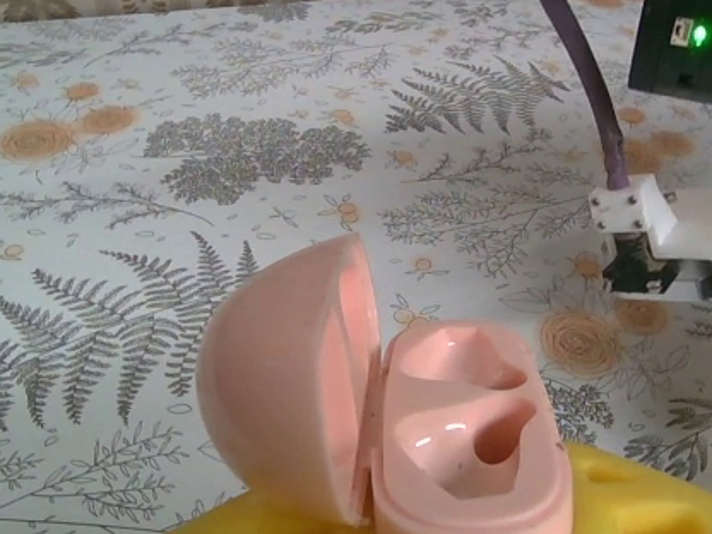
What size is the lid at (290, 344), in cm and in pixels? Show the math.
True size ~ 2.8 cm
Opposite edges: (275, 502), (300, 252)
Size in pixels = sqrt((300 - 275)**2 + (502 - 252)**2) = 251 px
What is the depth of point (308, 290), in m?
0.073
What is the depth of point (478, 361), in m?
0.093
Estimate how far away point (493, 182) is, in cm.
41.0
